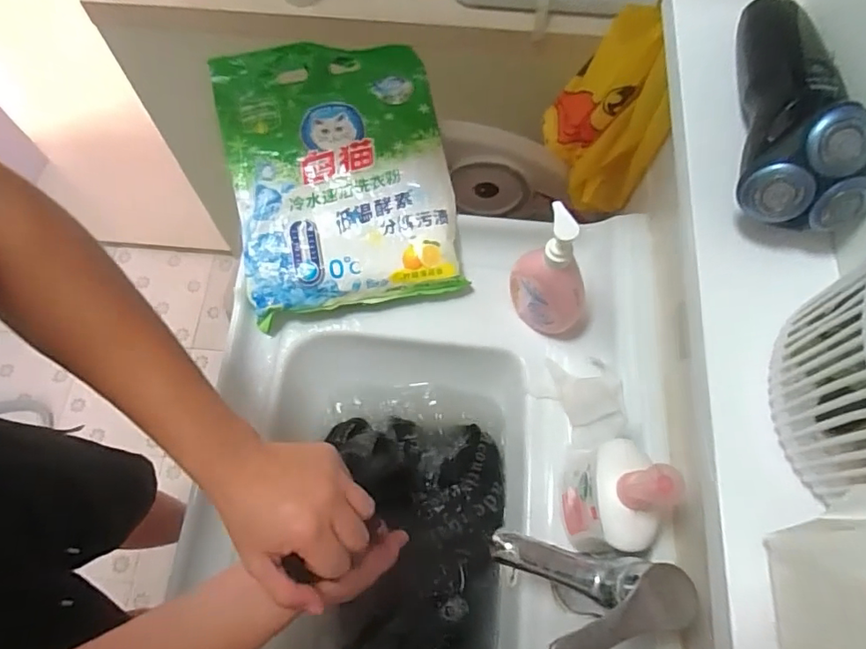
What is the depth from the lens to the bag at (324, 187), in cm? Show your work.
Edges: (307, 42), (356, 306)
Physical span parallel to the image plane ≈ 33.6 cm
Apparent span = √((356 − 307)² + (306 − 42)²) = 269 px
Focal length ≈ 540 px
Depth = focal length × physical span ÷ apparent span = 540 × 33.6 ÷ 269 = 67.4 cm
